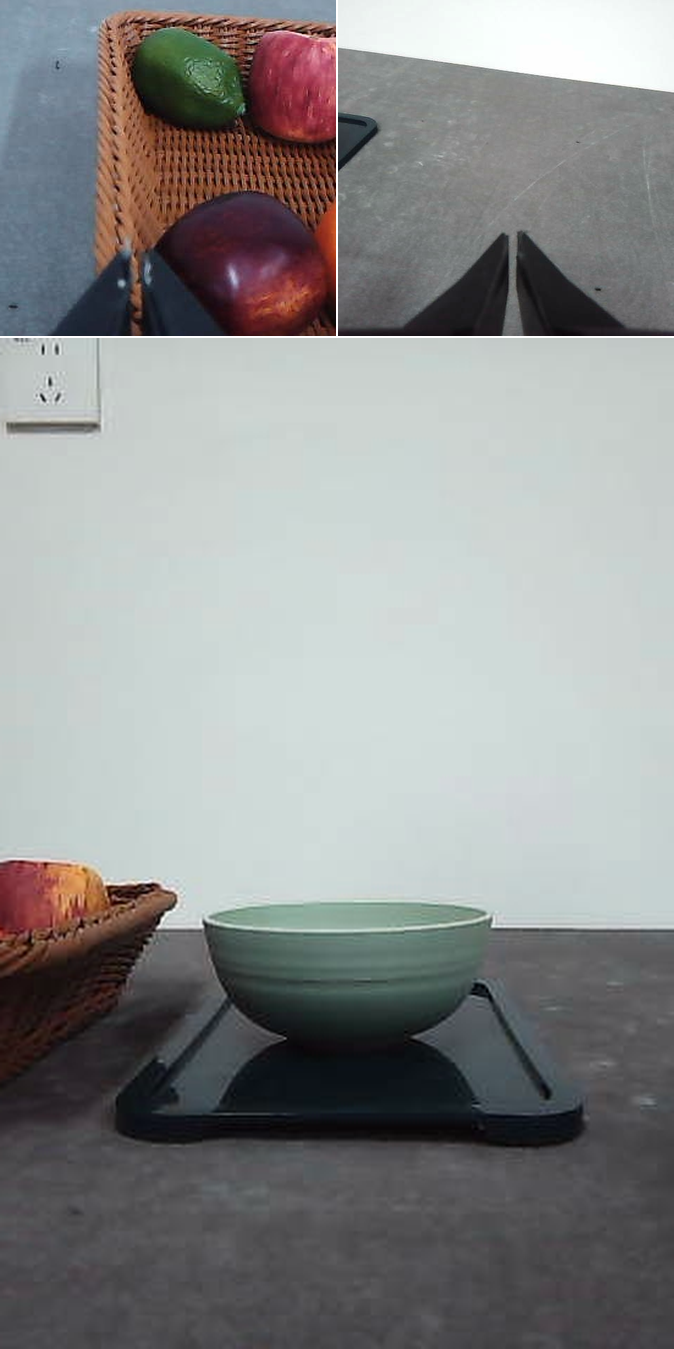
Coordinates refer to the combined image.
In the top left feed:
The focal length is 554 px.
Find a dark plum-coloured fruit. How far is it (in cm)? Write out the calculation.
Location: (250, 262)
Edges: (202, 204), (306, 326)
Size in pixels = √((306 - 202)² + (326 - 204)²) = 160 px
Physical size ≈ 5.8 cm
Depth = focal length · physical size / size in pixels = 554 · 5.8 / 160 = 20.1 cm
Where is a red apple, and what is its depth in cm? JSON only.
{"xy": [306, 85], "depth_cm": 33.0}
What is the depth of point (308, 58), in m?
0.33
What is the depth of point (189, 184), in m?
0.33
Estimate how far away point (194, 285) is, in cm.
20.0
